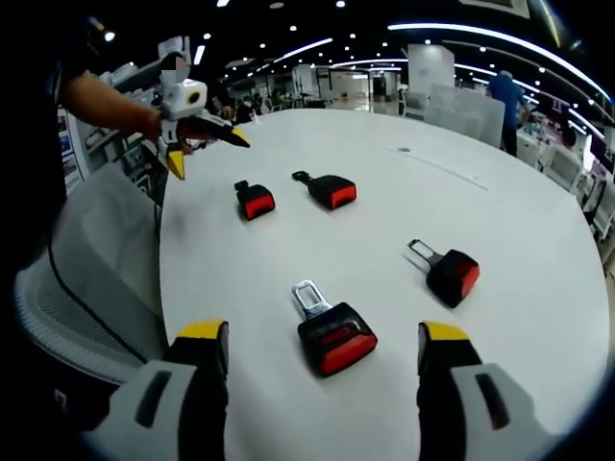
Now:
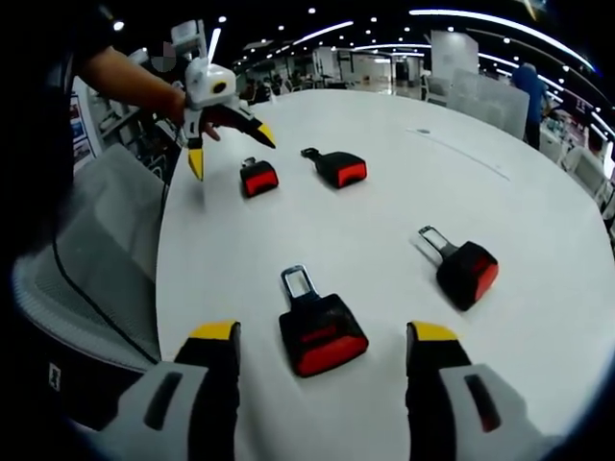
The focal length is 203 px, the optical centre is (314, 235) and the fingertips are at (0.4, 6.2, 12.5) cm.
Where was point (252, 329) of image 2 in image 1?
[269, 339]
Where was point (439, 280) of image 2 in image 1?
[429, 285]
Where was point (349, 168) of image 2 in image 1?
[341, 191]
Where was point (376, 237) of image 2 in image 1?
[370, 252]
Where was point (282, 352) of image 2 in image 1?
[302, 358]
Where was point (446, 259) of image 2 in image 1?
[433, 267]
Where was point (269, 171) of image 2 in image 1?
[266, 195]
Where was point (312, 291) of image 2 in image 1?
[322, 302]
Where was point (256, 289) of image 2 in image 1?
[267, 304]
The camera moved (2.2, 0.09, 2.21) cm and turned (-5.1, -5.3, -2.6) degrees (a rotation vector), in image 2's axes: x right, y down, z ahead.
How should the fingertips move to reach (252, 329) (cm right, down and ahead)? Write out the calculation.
Match in image 1: (269, 339)
Lens distortion: noticeable, but triangulation still works here
With the camera's turn undone = (269, 339) rotated by (5.1, 5.3, 2.6) degrees = (286, 314)
Parallax in x = 286 − 252 = 34 px
Pixels from centre = 286 − 314 = -28 px
Depth = (focal length × move right − pixels from centre × move ahead) ÷ parallax = (203 × 2.2 − (-28) × 2.21) ÷ 34 = (446.6 − (-61.88)) ÷ 34 = 508.48 ÷ 34 = 15.0 cm
Right of the camera ≈ -5.2 cm
Down from the camera ≈ 7.8 cm
Offset = (right, down, depth) − fingertips = (-5.2, 7.8, 15.0) − (0.4, 6.2, 12.5) = (-5.6, 1.6, 2.5) cm
If I closed now, would that point be between the fingertips? no
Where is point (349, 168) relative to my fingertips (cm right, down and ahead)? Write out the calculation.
Match in image 1: (341, 191)
Lens distortion: too large to triangulate
Estimated depth ≈ 24.8 cm
Right of the camera ≈ 4.5 cm
Down from the camera ≈ -8.6 cm
Offset = (right, down, depth) − fingertips = (4.5, -8.6, 24.8) − (0.4, 6.2, 12.5) = (4.1, -14.8, 12.3) cm
If I closed now, would that point be between the fingertips? no
